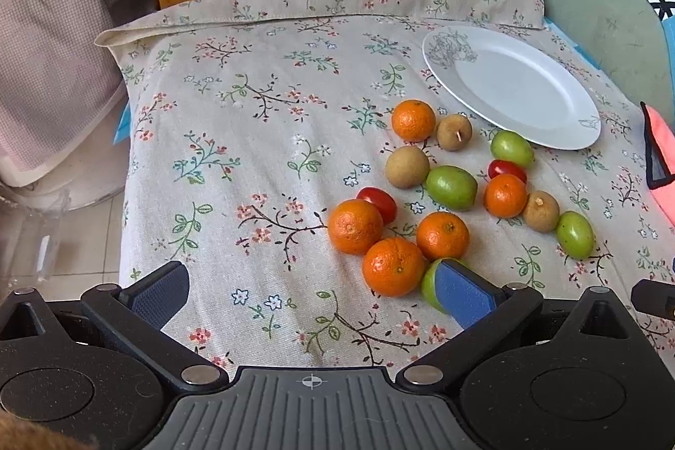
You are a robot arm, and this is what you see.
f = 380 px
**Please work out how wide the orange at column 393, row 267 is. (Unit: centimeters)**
3.3

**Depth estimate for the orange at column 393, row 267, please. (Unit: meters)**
0.187

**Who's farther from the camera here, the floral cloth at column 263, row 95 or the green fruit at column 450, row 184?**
floral cloth

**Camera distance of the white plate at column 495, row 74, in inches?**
13.9

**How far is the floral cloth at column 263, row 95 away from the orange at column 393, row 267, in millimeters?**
184

